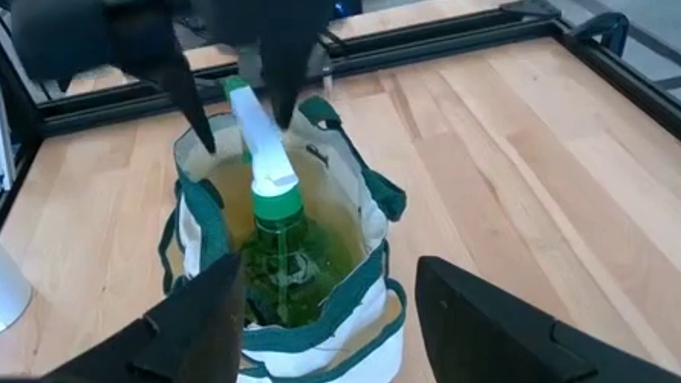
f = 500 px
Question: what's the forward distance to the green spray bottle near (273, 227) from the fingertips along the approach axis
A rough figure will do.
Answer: I'd say 18 centimeters.

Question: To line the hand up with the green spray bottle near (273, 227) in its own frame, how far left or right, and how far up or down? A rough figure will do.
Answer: Move the gripper 2 centimeters to the left and 7 centimeters down.

